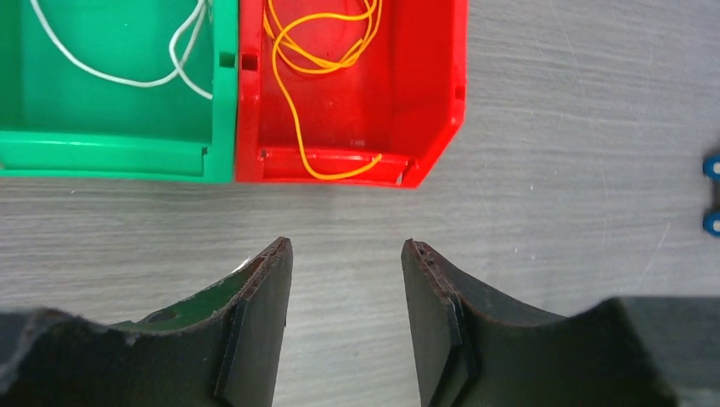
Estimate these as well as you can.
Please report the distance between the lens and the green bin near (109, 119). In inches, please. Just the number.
8.4

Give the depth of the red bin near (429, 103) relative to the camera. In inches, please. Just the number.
8.7

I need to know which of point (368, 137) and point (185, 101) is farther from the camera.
point (368, 137)

